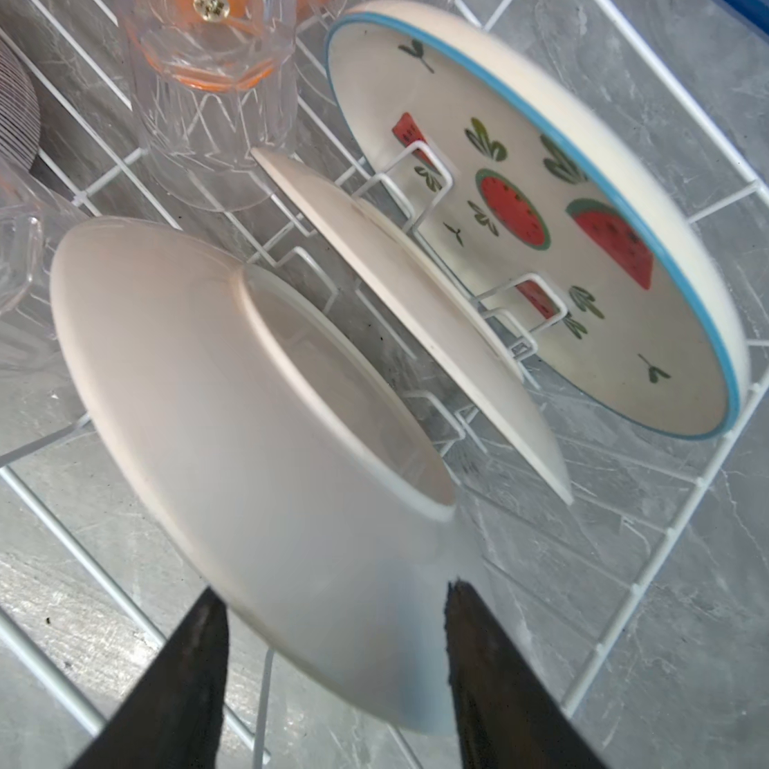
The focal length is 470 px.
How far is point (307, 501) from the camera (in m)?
0.099
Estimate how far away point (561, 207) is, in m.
0.160
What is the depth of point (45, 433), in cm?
24.3
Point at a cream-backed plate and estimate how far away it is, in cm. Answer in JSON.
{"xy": [554, 205], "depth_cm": 16.3}
